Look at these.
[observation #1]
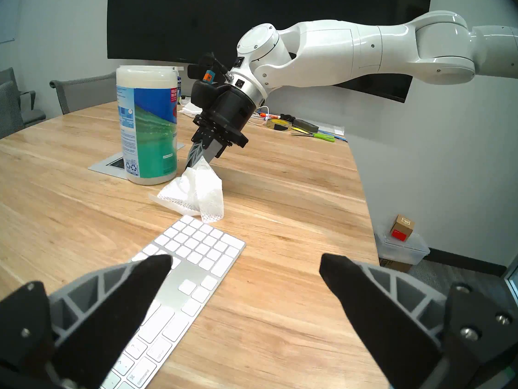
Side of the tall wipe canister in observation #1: left.
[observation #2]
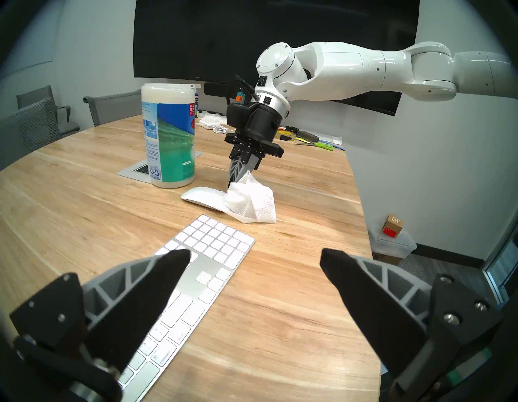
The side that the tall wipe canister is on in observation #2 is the left.
